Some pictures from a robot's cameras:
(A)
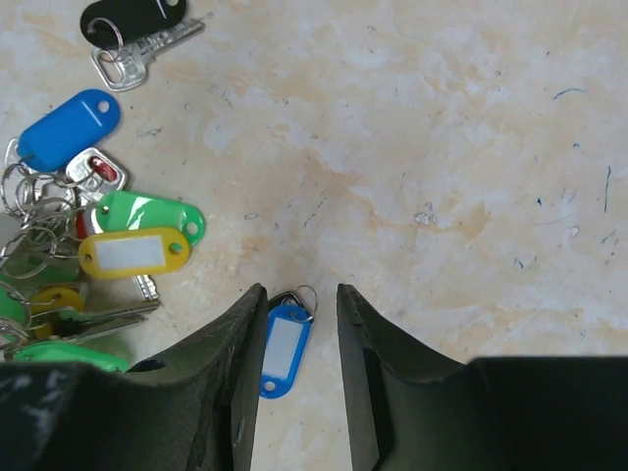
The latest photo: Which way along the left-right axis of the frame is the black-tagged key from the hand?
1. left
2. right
1.
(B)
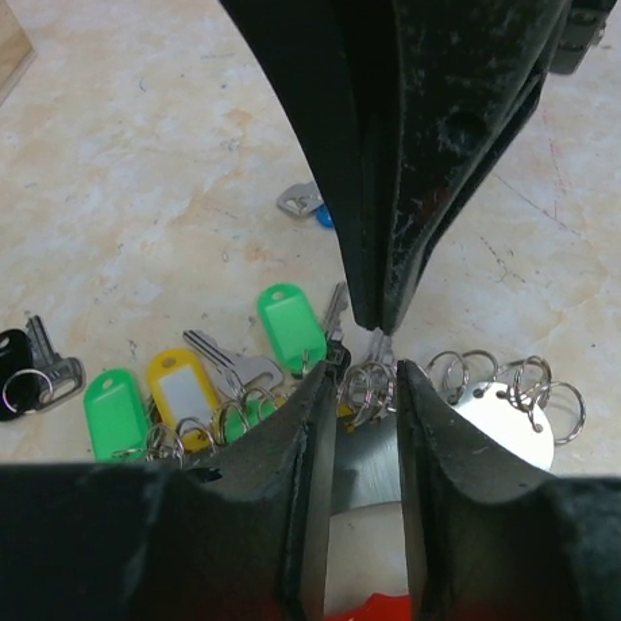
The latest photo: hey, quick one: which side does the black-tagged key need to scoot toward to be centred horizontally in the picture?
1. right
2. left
1.
